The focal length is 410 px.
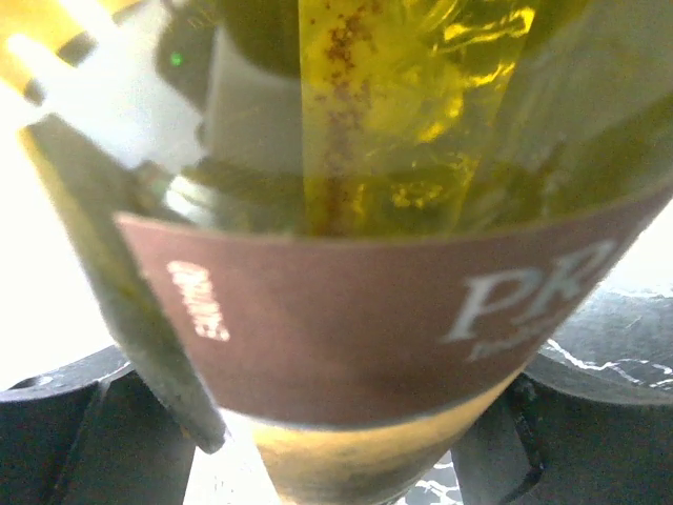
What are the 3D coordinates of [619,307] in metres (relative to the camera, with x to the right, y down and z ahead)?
(0.189, 0.034, 0.264)

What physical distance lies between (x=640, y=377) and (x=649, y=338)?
0.025m

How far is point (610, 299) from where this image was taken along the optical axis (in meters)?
0.269

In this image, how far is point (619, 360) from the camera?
0.862 feet

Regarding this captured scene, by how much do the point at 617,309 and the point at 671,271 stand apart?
3.7cm

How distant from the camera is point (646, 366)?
0.251m

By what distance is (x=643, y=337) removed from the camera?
0.832 ft

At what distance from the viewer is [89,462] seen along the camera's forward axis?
0.097ft

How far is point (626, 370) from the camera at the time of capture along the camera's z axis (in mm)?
259

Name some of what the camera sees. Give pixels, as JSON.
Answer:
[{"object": "maroon label", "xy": [368, 316]}]

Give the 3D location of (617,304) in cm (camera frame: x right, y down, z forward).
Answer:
(18.8, 3.2, 26.5)

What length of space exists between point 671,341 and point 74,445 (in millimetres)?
310

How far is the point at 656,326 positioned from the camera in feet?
0.815

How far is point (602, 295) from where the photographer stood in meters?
0.273
